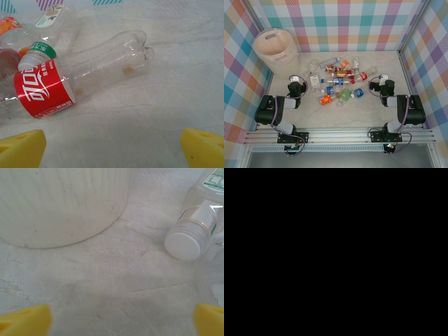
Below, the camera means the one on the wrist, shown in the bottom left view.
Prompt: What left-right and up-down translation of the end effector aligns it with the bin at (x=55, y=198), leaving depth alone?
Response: left: 0.052 meters, up: 0.058 meters

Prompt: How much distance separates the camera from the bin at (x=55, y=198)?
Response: 0.122 meters

